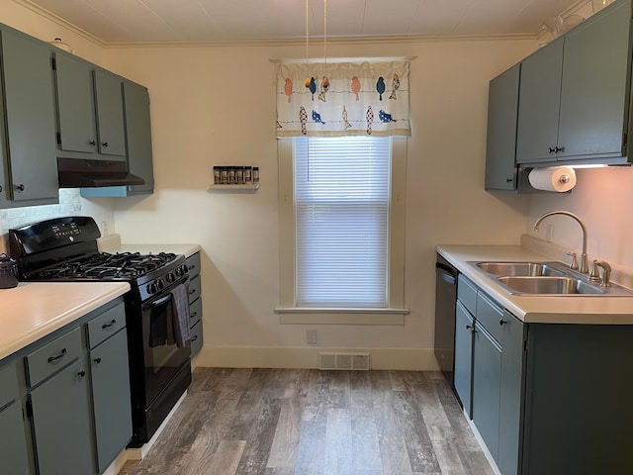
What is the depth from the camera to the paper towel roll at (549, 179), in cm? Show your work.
Edges: (528, 179), (576, 179)
Real size across the view ≈ 25.8 cm
Size in pixels = 576 - 528 = 48 px
Focal length ≈ 460 px
Distance from the camera = focal length × real size / size in pixels = 460 × 25.8 / 48 = 247.2 cm
